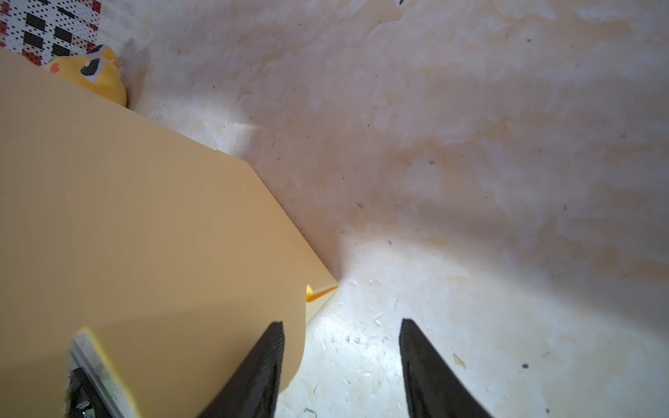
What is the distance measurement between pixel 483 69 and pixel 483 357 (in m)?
0.16

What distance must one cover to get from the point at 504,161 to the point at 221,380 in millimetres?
170

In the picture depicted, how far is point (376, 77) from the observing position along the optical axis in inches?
7.02

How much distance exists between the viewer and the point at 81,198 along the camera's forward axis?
8.6cm

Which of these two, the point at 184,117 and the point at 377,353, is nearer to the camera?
the point at 377,353

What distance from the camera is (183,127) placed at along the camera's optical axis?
0.978ft

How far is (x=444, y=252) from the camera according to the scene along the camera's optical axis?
15.1 cm

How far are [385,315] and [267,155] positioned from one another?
168 millimetres

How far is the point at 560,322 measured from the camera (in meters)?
0.12

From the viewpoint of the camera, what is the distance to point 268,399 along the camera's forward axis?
0.08 meters

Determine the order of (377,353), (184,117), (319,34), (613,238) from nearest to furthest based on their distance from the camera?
(613,238) < (377,353) < (319,34) < (184,117)

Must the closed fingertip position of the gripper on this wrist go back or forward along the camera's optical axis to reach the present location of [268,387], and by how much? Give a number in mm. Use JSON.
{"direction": "back", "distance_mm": 17}

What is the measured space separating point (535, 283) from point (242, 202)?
18.7 centimetres

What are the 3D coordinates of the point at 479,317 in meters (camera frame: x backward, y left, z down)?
(-0.140, -0.084, 0.064)

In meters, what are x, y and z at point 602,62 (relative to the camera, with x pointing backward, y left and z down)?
(-0.120, -0.136, -0.068)

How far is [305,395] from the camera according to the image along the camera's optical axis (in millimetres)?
196

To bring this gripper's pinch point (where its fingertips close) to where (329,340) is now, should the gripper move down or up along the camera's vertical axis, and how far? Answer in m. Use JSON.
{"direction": "down", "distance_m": 0.051}

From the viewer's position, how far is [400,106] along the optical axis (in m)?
0.17

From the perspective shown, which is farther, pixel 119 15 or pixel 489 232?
pixel 119 15

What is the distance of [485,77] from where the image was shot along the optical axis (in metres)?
0.14

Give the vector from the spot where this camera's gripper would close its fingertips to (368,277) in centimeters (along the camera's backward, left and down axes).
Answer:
(-8.0, -2.3, 0.1)

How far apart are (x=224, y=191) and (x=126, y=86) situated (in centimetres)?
38.3

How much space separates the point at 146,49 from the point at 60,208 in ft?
1.33

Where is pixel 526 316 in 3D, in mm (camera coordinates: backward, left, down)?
(-130, -104, 59)

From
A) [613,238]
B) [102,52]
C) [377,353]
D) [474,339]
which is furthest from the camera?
[102,52]

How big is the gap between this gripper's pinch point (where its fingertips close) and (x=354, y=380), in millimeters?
110
